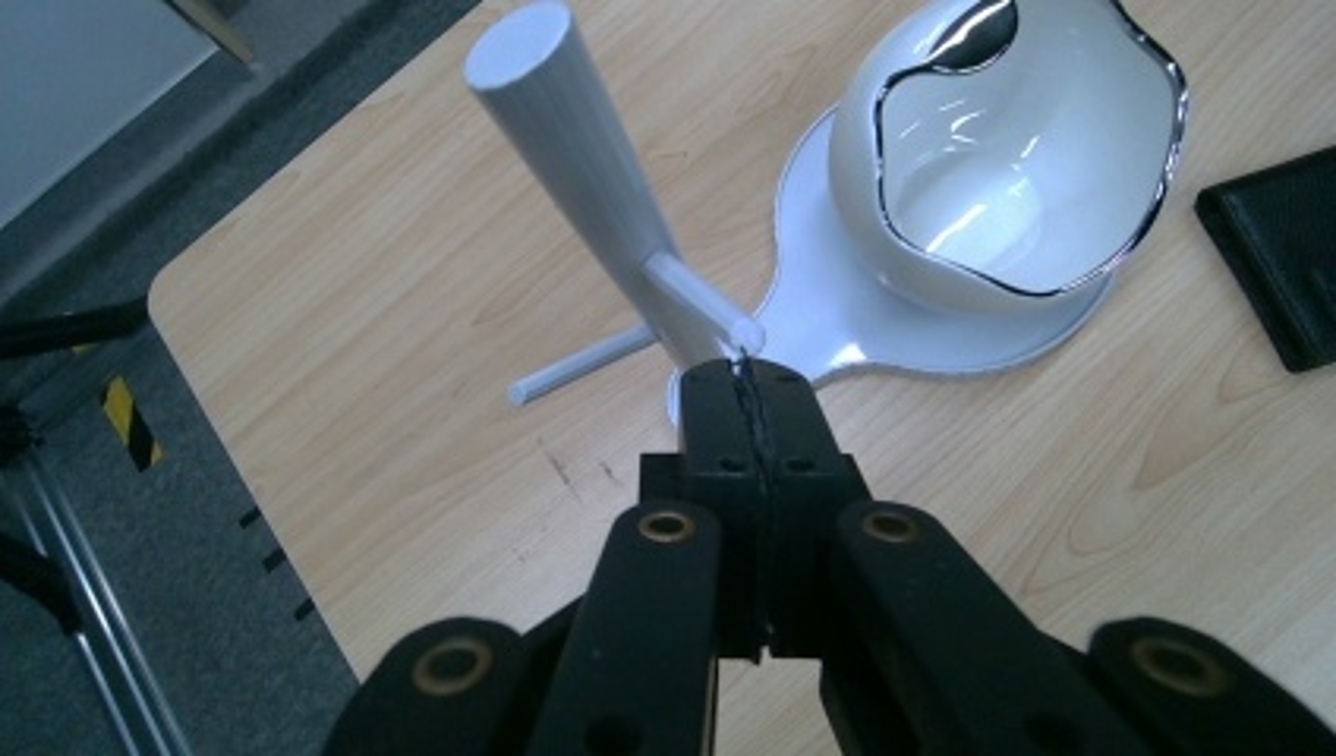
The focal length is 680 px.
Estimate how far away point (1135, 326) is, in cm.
32.1
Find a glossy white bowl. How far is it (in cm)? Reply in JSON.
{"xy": [1003, 155], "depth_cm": 33.5}
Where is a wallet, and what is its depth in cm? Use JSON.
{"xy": [1268, 212], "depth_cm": 30.8}
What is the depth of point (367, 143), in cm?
42.3
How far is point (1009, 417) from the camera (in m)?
0.321
